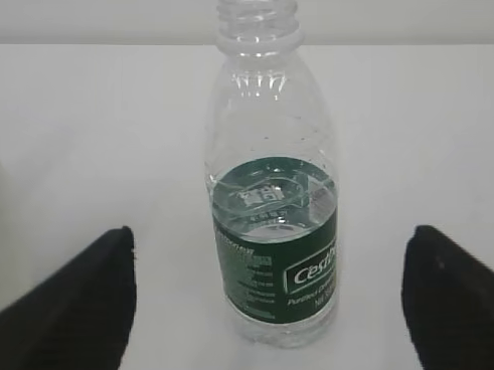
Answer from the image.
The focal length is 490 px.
- Along the approach direction, how far must the gripper still advance to reach the bottle at [271, 174] (millimeters)? Reply in plain English.
- Around 79 millimeters forward.
- Which way, and how far, should the hand shift sideways to be centered on the bottle at [271, 174] (millimeters)? Reply in plain English.
- Something like 4 millimeters to the right.
